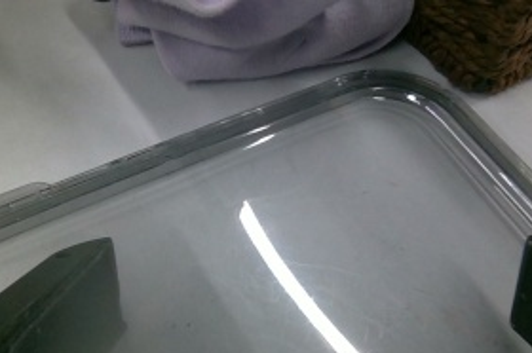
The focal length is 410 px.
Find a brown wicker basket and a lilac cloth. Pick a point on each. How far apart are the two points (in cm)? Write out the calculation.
Brown wicker basket: at (493, 42), depth: about 11.9 cm
Lilac cloth: at (219, 38), depth: about 12.8 cm
Gap in the image plane: about 8.1 cm
Depth gap = 12.8 - 11.9 = 0.9 cm
Total distance = sqrt(gap in the image plane^2 + depth gap^2) = sqrt(8.1^2 + 0.9^2) = 8.1 cm
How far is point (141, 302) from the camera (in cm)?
10.5
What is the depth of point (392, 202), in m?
0.119
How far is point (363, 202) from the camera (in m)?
0.119
